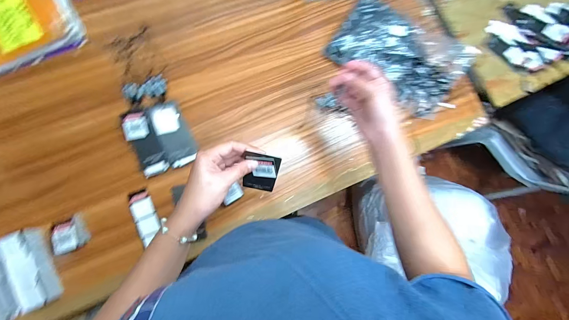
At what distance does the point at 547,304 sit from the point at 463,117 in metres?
1.678

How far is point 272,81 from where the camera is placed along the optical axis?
58.3cm

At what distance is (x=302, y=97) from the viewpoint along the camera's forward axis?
57.2cm

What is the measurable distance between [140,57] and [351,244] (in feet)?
4.078

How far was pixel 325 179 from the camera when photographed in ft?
1.815

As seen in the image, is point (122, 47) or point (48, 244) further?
point (122, 47)

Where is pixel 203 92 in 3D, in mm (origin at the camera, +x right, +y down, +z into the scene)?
(-168, -139, 548)

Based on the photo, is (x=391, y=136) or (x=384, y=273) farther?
(x=391, y=136)

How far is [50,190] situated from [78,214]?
88mm

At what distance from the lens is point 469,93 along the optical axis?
2.025ft

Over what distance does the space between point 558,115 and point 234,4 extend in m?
1.139

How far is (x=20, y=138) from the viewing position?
1.614ft

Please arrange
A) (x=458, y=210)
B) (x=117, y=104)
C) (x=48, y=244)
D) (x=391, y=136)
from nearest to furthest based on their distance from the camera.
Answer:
(x=391, y=136)
(x=48, y=244)
(x=117, y=104)
(x=458, y=210)

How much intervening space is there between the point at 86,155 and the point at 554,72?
3.401 ft

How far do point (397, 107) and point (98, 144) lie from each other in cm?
63.0

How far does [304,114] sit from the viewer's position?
1.858 ft

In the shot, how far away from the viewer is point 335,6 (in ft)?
1.997

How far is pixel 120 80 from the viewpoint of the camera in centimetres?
52.3

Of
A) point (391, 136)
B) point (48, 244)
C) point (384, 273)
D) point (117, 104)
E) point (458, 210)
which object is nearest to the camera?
point (384, 273)

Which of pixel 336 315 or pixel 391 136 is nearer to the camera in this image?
pixel 336 315

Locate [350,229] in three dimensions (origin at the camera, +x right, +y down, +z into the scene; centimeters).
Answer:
(35.1, 37.0, 141.2)

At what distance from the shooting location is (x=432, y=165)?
1580 mm

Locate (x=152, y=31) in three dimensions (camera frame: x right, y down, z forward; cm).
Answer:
(-27.6, -27.0, 55.8)
